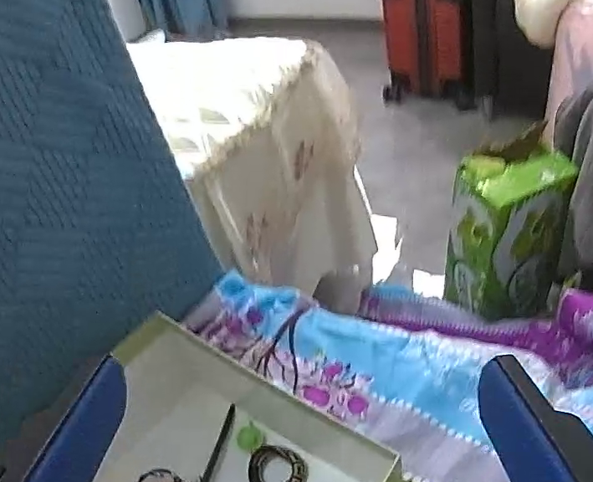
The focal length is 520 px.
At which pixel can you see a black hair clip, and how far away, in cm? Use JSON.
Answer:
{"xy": [212, 467], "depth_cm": 41.3}

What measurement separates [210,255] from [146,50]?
0.49 meters

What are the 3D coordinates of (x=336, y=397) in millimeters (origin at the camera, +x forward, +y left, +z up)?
(450, -36, -142)

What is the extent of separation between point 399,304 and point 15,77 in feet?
2.46

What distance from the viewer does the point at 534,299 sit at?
35.25 inches

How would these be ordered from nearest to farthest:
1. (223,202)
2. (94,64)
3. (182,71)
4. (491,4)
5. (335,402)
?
(94,64) → (335,402) → (223,202) → (182,71) → (491,4)

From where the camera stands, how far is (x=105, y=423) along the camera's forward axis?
105mm

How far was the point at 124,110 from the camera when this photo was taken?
40.7cm

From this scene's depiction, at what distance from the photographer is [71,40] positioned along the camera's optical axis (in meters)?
0.35

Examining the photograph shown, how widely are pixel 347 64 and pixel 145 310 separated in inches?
65.96

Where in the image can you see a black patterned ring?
(270, 470)

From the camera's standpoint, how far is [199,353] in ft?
1.36

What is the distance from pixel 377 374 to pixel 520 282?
498 millimetres

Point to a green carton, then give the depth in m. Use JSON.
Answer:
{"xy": [510, 223], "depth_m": 0.728}

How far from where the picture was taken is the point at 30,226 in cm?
35.5

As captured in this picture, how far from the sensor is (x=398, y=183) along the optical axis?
1.34m

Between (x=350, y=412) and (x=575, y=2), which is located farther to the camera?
(x=575, y=2)

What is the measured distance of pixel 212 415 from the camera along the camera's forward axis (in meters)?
0.46

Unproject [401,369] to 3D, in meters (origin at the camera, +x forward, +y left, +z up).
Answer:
(0.453, -0.095, -0.118)

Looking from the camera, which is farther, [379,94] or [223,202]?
[379,94]
